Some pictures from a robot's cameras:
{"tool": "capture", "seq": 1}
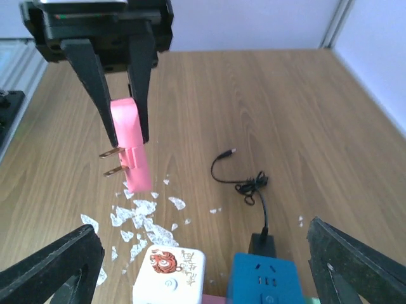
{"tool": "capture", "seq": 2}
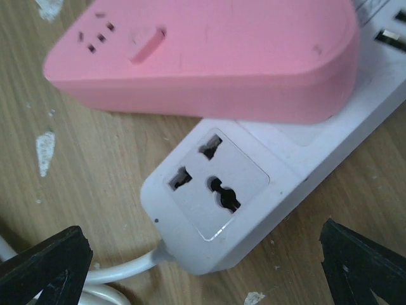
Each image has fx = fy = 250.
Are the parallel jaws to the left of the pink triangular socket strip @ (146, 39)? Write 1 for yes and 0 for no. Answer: 0
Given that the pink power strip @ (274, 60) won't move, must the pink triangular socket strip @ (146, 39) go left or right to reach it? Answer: right
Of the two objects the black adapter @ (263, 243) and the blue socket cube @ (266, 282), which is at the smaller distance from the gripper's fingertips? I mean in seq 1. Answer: the blue socket cube
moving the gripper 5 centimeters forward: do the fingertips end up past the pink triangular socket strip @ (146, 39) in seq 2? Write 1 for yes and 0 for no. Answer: 1
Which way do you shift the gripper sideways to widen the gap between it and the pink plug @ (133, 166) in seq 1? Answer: right
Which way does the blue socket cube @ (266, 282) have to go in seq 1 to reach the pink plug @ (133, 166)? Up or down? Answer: up
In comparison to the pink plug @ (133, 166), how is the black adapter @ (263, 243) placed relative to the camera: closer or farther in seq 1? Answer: farther
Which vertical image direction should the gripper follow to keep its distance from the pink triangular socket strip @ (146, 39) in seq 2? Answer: down
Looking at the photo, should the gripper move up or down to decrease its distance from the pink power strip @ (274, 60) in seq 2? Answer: up
